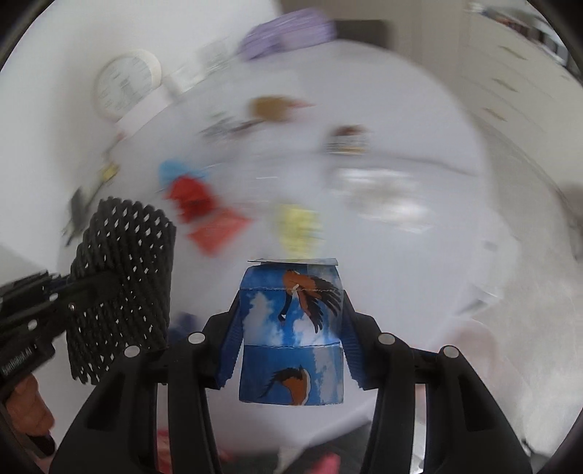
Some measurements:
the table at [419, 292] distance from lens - 0.20 m.
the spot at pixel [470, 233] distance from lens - 0.21 m.
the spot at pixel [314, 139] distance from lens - 0.33 m.
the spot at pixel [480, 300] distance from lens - 0.18 m.
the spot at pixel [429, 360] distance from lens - 0.06 m.
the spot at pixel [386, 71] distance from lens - 0.39 m.
